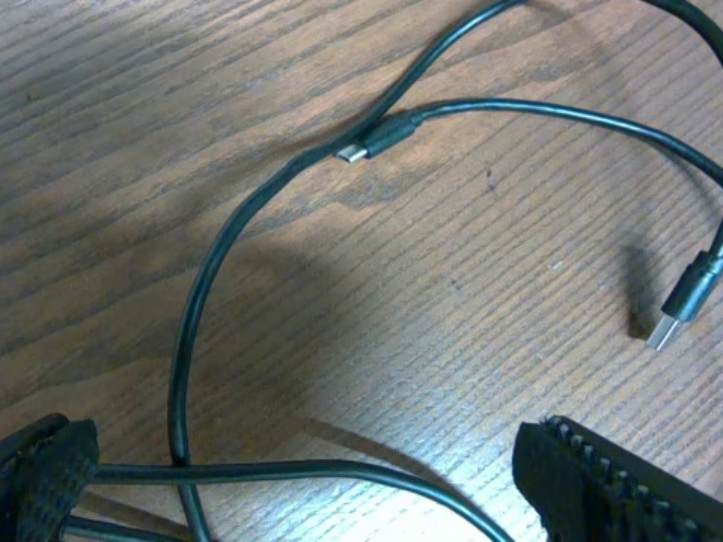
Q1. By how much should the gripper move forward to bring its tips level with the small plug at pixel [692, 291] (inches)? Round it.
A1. Still 3 inches.

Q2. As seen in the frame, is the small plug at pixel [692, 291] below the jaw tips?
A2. No.

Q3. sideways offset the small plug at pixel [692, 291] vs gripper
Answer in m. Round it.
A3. Just about 0.13 metres right.

